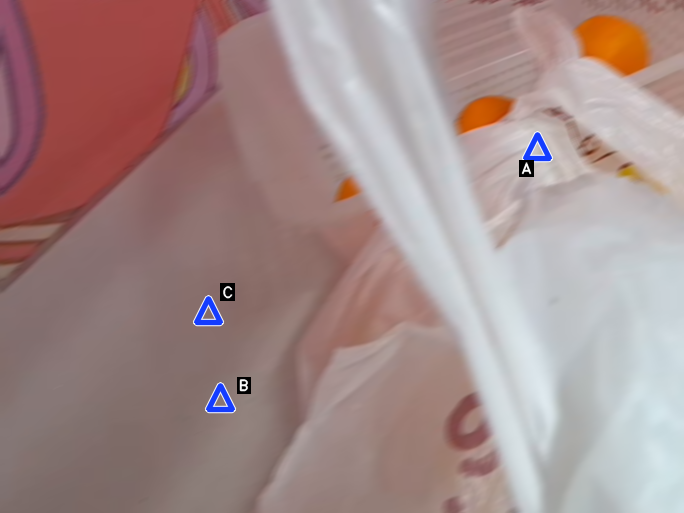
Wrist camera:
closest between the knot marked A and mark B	the knot marked A
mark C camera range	51.6 cm
